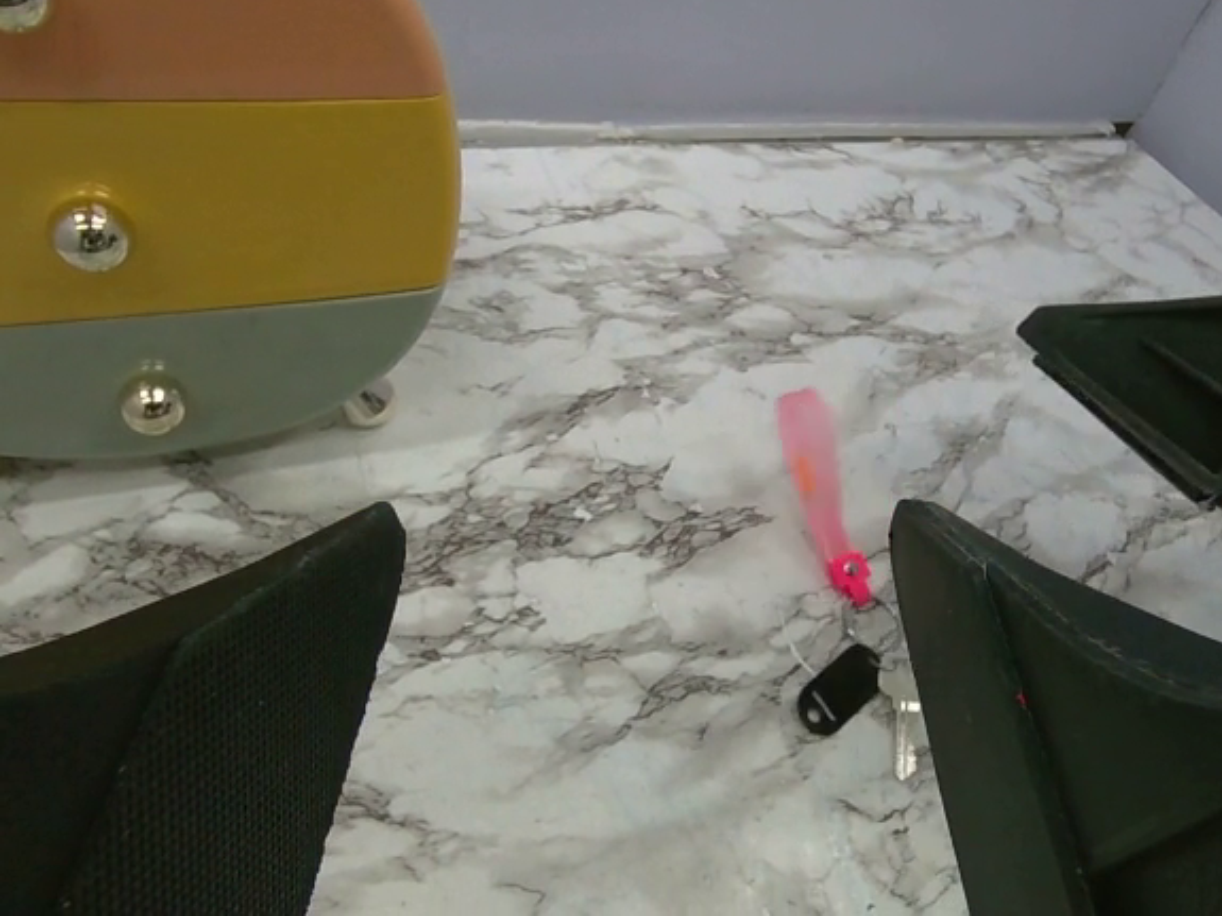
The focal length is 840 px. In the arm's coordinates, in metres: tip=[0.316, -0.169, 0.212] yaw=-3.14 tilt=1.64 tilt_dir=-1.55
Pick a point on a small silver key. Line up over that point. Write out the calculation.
Small silver key: pixel (895, 681)
Where the gripper would land: (551, 858)
Offset right in the picture ≈ 0.142 m
Offset up in the picture ≈ 0.079 m
Picture right, in the arm's axes = (cos(yaw), sin(yaw)) = (cos(-3.14), sin(-3.14)) = (-1.000, -0.002)
Picture up, in the arm's axes = (-sin(yaw), cos(yaw)) = (0.002, -1.000)
Move = offset right · picture right + offset up · picture up = 0.142 · (-1.000, -0.002) + 0.079 · (0.002, -1.000) = (-0.142, -0.079) m
Goal = tip + move = (0.316, -0.169) + (-0.142, -0.079) = (0.174, -0.248) m
Length of the move = √((-0.142)² + (-0.079)²) = 0.162 m
Lined up before the move (within 0.02 m)? 0.162 ≥ 0.02, so no
